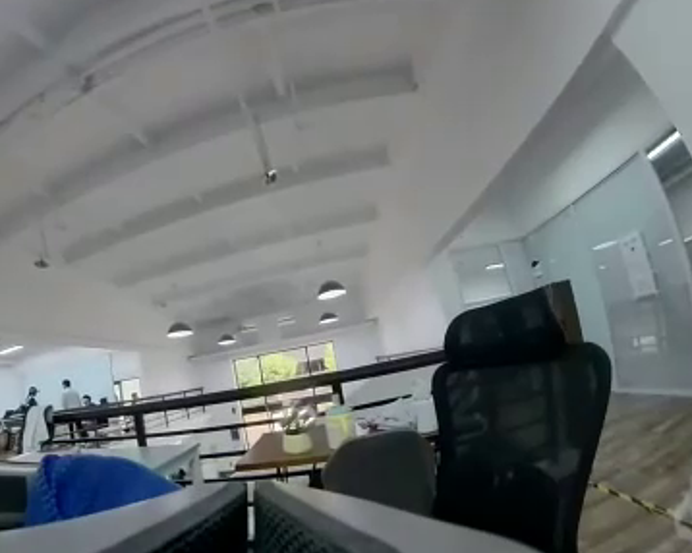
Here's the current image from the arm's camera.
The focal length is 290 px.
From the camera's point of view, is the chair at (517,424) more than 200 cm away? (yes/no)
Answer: No
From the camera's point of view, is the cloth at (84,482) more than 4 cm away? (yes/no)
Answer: Yes
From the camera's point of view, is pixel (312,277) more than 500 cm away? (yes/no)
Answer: Yes
